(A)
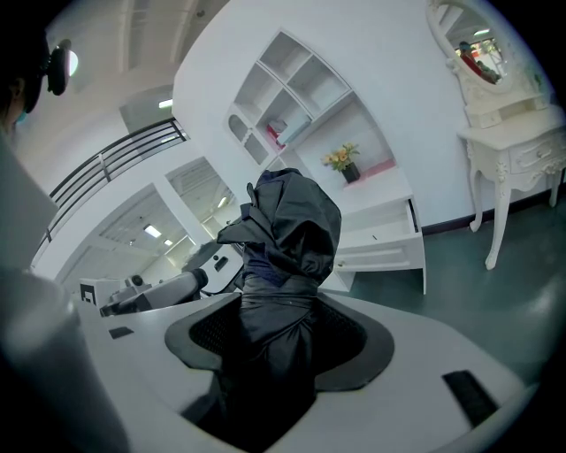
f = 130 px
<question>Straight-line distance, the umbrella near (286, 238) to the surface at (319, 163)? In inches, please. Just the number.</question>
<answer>48.3</answer>
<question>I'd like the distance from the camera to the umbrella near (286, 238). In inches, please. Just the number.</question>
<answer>3.6</answer>
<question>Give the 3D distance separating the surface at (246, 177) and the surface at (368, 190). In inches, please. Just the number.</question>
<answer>61.8</answer>
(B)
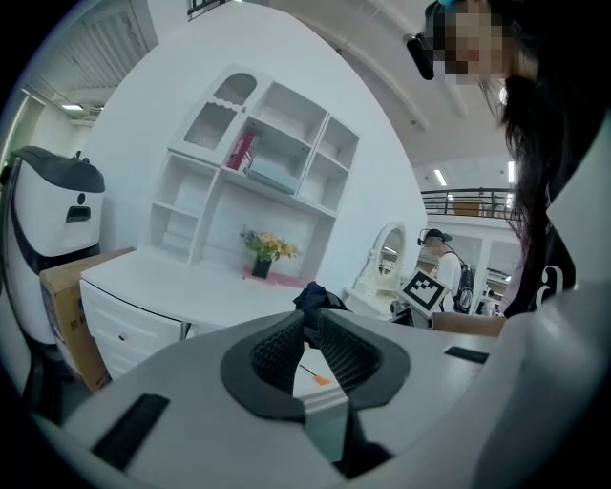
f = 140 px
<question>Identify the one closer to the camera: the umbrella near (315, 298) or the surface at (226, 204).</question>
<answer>umbrella near (315, 298)</answer>
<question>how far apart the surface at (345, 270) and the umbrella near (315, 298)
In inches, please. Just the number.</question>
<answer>44.7</answer>
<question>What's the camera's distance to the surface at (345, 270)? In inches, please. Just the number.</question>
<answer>52.3</answer>
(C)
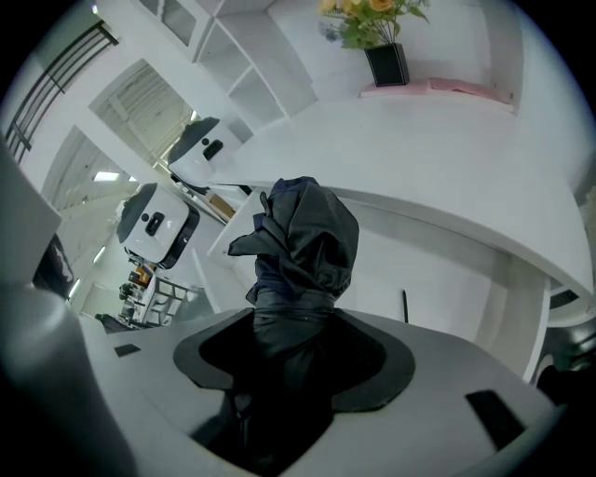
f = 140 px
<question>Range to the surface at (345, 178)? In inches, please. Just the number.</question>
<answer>6.3</answer>
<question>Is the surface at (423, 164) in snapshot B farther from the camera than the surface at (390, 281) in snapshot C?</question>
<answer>yes</answer>
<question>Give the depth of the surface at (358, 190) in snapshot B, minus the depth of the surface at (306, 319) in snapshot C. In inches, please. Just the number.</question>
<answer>45.0</answer>
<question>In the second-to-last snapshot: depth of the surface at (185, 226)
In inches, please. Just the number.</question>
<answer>29.0</answer>
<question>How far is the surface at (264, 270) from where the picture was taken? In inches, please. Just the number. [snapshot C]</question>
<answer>3.7</answer>
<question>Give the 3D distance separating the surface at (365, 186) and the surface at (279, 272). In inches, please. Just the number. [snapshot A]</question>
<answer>34.1</answer>
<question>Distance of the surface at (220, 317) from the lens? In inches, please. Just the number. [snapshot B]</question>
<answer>15.2</answer>
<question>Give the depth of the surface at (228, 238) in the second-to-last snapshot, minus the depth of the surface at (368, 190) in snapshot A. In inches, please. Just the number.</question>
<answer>7.9</answer>
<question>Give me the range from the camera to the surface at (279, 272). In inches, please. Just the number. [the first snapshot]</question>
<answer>3.6</answer>
